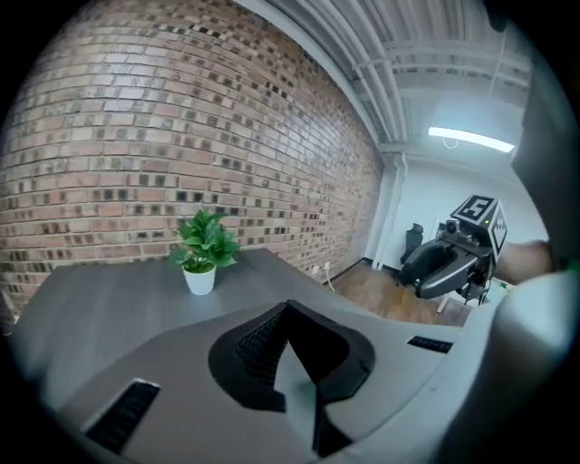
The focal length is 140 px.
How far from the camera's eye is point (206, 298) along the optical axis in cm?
37.9

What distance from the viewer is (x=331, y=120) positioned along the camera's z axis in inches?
39.66

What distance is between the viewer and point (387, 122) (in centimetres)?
144.1

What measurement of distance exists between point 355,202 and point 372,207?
1.038 metres

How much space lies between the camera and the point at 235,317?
34.1 cm

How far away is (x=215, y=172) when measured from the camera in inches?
22.49

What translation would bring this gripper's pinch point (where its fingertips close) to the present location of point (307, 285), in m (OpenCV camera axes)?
(0.072, 0.185, 0.467)

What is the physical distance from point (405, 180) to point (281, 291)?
10.665 ft

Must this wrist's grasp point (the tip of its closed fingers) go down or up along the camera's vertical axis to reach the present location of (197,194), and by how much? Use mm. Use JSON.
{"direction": "up", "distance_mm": 221}

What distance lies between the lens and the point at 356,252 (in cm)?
251.6

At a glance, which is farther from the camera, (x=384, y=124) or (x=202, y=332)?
(x=384, y=124)

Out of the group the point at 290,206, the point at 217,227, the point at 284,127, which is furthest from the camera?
the point at 290,206

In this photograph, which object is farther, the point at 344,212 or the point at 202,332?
the point at 344,212

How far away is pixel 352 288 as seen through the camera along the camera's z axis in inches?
74.60

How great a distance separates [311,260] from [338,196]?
753mm

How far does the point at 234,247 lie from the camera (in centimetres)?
42.6

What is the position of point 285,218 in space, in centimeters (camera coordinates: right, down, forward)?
(-3.2, -8.7, 97.0)

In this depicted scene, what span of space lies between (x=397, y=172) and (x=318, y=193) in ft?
7.924

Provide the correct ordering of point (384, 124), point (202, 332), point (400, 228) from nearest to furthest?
point (202, 332) → point (384, 124) → point (400, 228)

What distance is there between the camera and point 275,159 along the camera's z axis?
775 millimetres

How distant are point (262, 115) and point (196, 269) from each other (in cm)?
81.6

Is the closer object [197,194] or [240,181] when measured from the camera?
[197,194]

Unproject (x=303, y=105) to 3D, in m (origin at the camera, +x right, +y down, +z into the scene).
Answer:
(0.096, -0.893, 0.767)

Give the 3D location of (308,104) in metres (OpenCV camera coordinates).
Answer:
(0.141, -0.936, 0.793)

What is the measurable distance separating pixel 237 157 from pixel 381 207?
10.407 ft

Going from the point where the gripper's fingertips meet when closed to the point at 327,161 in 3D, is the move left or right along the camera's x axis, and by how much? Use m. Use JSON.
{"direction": "right", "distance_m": 0.333}

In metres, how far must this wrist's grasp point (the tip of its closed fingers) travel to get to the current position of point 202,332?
0.342
